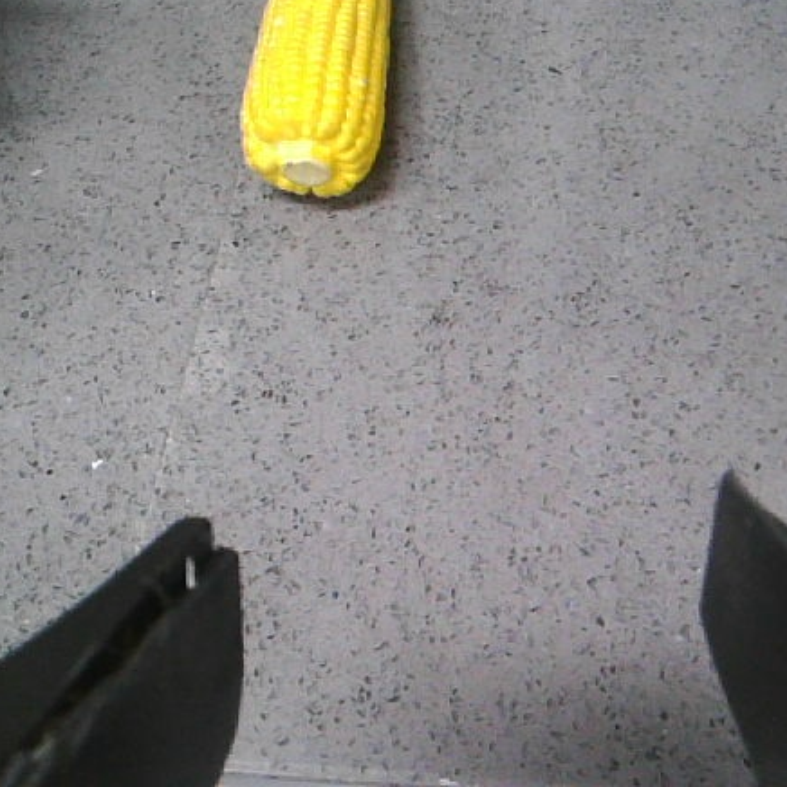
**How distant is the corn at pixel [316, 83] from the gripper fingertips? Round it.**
Something like 0.23 m.

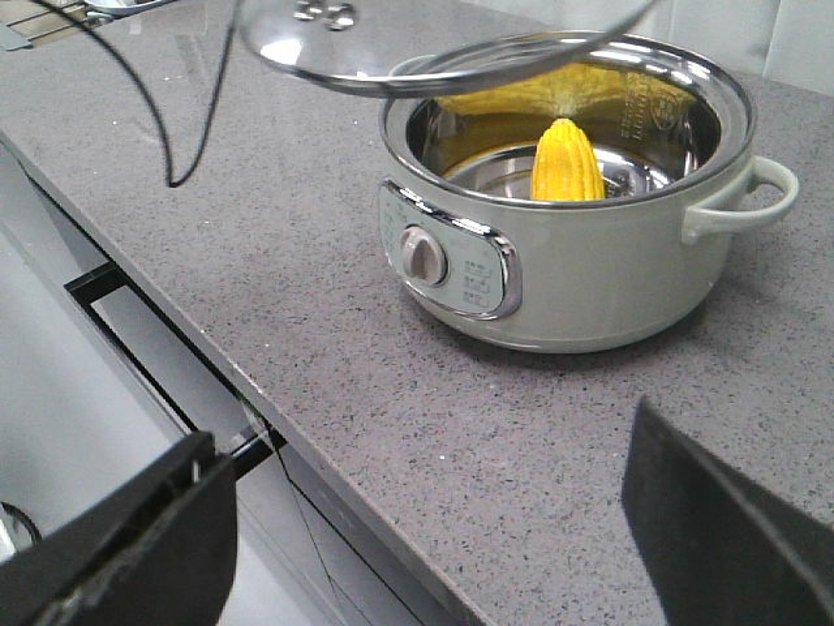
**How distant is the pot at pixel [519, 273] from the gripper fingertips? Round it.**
Something like 0.26 m.

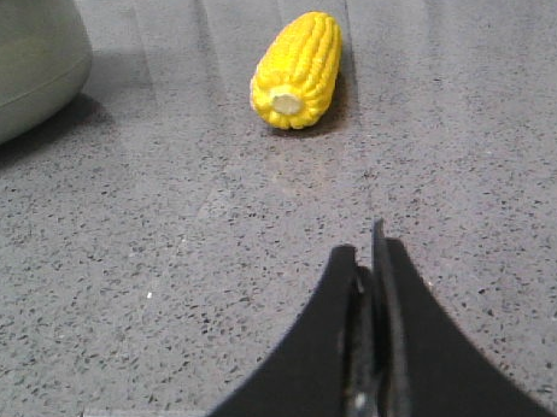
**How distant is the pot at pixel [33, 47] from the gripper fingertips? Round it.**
Something like 0.34 m.

